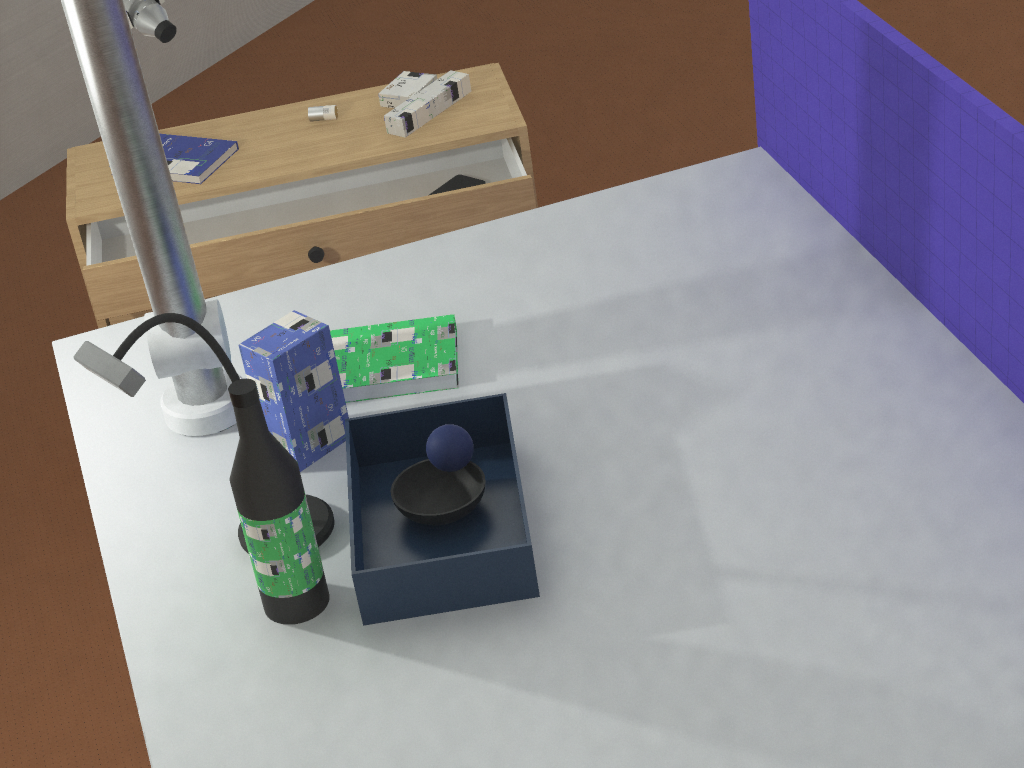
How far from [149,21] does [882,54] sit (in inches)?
40.66

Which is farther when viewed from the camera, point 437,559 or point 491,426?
point 491,426

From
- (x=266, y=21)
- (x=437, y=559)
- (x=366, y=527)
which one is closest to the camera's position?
(x=437, y=559)

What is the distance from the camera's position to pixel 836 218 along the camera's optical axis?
2722 millimetres

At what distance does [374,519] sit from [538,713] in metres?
0.400

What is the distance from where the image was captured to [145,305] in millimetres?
3223

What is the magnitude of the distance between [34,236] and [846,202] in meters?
2.492

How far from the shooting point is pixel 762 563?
6.997 feet

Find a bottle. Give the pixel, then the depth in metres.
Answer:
[150,19], 2.716 metres

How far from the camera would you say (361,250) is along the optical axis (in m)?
3.243

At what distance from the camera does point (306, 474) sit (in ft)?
7.819

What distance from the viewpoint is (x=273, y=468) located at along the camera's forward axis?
2045 mm

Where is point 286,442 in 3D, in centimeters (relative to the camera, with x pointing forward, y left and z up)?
(237.1, 28.0, -7.3)

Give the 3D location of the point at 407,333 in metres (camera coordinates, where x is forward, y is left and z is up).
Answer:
(2.579, 0.141, 0.068)

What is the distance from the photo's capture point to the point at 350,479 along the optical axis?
223.5 centimetres

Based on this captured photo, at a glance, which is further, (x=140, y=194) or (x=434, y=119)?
(x=434, y=119)

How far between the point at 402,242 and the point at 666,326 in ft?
2.672

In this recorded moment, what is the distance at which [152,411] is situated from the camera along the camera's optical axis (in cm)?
254.5
